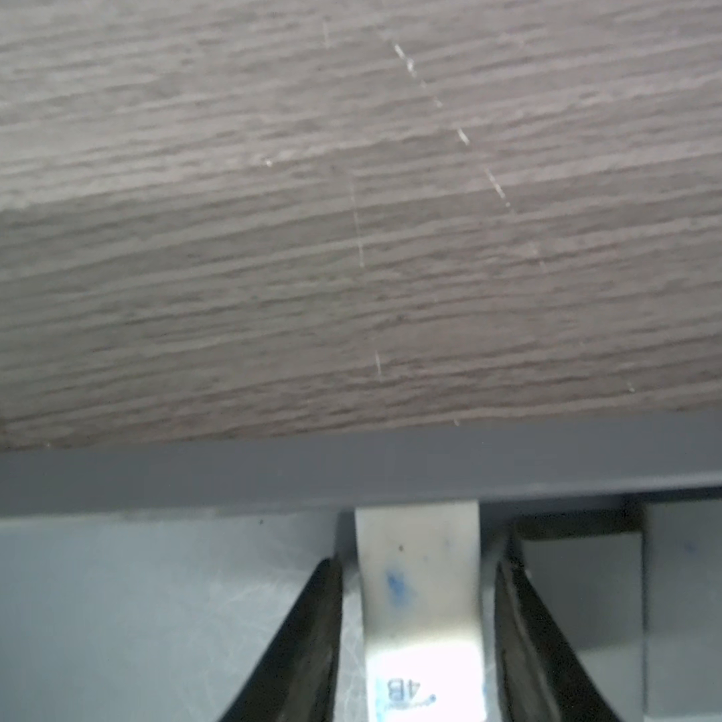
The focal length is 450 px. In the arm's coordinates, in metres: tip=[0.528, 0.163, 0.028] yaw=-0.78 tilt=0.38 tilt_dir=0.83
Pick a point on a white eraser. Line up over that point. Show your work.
White eraser: at (419, 586)
Spot straight below the gripper: (431, 580)
Gap right in the image ≈ -0.001 m
Gap up in the image ≈ 0.007 m
Image right, in the arm's axes = (cos(yaw), sin(yaw)) = (cos(-0.78), sin(-0.78)) = (0.711, -0.703)
Image up, in the arm's axes = (-sin(yaw), cos(yaw)) = (0.703, 0.711)
Move = gap right × image right + gap up × image up = -0.001 × (0.711, -0.703) + 0.007 × (0.703, 0.711) = (0.004, 0.006) m
Target = tip + move = (0.528, 0.163) + (0.004, 0.006) = (0.532, 0.169) m
Length of the move = √(0.004² + 0.006²) = 0.007 m
Already lined up (within 0.02 m)? 0.007 < 0.02, so yes
